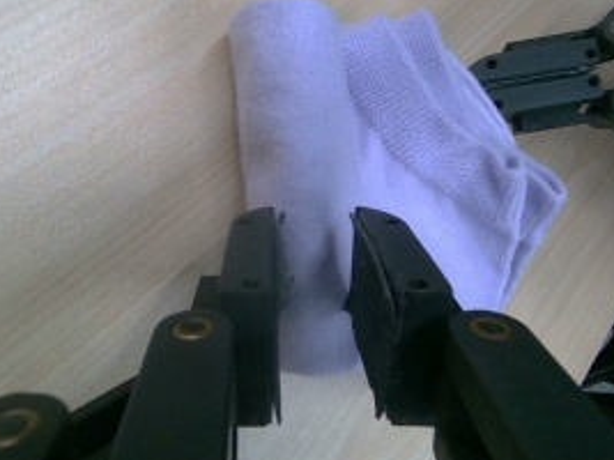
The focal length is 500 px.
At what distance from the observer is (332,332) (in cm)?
10.4

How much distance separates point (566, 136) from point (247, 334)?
0.648 ft

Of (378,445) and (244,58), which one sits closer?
(244,58)

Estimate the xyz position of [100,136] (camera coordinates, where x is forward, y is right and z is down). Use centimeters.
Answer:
(10.9, -4.7, -2.1)

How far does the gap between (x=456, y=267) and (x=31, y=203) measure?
101mm

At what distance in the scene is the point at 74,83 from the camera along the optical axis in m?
0.106

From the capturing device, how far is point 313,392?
140mm

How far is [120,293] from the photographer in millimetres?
110

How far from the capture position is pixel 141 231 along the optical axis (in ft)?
0.373

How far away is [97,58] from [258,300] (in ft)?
0.244

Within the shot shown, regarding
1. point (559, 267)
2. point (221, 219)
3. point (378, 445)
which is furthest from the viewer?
point (559, 267)

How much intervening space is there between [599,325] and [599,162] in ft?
0.237

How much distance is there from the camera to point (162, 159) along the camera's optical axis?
117 millimetres

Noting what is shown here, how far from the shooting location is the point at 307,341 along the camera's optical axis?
0.341 feet

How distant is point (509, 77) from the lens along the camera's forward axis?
0.502 feet

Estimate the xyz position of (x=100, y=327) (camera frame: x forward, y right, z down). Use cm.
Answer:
(10.7, -4.6, 2.2)

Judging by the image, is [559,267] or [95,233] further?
[559,267]

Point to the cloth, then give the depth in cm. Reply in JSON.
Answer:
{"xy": [378, 150], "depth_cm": 12.8}
